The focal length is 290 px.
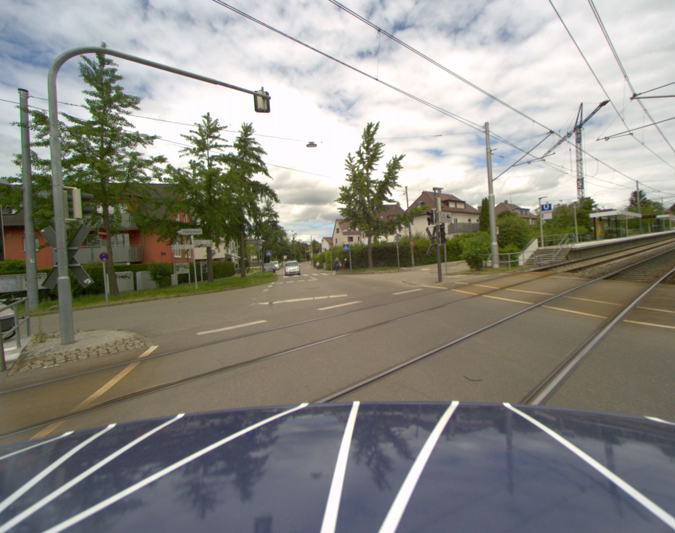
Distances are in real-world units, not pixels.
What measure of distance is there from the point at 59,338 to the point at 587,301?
13.1 meters

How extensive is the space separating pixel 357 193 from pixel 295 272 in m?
12.2

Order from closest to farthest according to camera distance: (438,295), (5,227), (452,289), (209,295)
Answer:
(438,295), (452,289), (209,295), (5,227)

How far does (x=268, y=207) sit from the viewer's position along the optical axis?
3307cm

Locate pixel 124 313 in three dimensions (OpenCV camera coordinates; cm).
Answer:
(-805, 177, 1182)

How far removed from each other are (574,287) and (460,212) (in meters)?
37.1

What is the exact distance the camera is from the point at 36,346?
6708mm

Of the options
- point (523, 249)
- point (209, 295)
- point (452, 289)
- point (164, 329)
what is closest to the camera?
point (164, 329)

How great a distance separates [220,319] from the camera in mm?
8659

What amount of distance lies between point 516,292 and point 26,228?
3529 centimetres

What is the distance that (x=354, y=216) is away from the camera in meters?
28.7

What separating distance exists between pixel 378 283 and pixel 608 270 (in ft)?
38.3

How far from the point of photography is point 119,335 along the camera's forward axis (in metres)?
7.82

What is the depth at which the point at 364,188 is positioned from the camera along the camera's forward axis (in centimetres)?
2400

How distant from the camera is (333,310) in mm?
8600

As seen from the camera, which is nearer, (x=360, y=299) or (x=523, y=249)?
(x=360, y=299)

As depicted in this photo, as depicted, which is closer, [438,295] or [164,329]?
[164,329]

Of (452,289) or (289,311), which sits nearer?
(289,311)

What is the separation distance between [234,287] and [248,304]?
25.4 ft

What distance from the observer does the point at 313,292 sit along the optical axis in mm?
13659

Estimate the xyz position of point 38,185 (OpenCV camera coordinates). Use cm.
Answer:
(-1320, -361, 1385)

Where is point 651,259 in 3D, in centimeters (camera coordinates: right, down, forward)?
(2101, -48, 1811)

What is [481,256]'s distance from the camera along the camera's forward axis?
15.3 m
